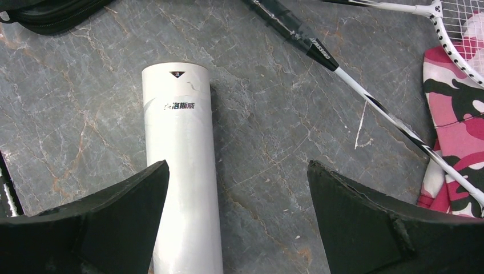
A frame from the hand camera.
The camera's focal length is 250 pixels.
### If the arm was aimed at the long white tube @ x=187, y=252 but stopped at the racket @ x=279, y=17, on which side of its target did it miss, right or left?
right

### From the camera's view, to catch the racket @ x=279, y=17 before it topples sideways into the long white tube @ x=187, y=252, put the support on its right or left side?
left

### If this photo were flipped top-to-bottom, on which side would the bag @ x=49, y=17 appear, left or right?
left

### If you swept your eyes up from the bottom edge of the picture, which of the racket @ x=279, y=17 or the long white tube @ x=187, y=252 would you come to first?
the long white tube

